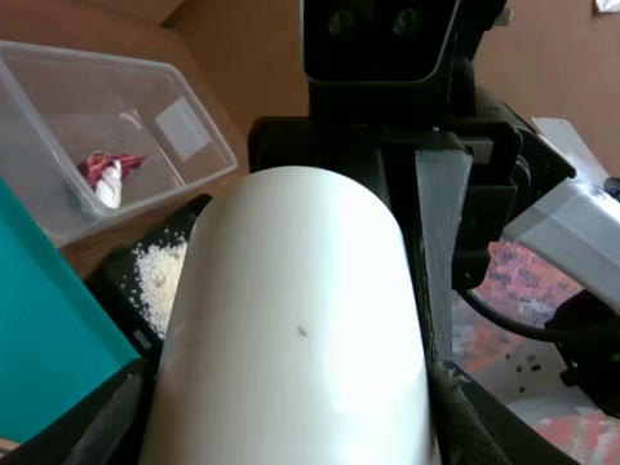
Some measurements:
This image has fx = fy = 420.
### Which of the small white round cup at column 288, row 337 and the spot at pixel column 435, row 342 is at the front, depth-wise? Reply in plain English.
Looks like the small white round cup at column 288, row 337.

### Which of the crumpled red-and-white wrapper at column 107, row 175 and the spot at pixel column 556, row 82 is at the front, depth-wise? Reply in plain English.
Looks like the crumpled red-and-white wrapper at column 107, row 175.

### Which of the spot at pixel column 178, row 258 and the spot at pixel column 408, row 379 is at the front, depth-wise? Reply in plain English.
Looks like the spot at pixel column 408, row 379.

### Which of the spot at pixel column 459, row 29 and the spot at pixel column 435, row 355 is at the front, depth-wise? Reply in plain English.
Looks like the spot at pixel column 435, row 355.

### What's the depth to the spot at pixel column 199, row 274 (cm)? Reply in plain English.
9.7 cm or so.

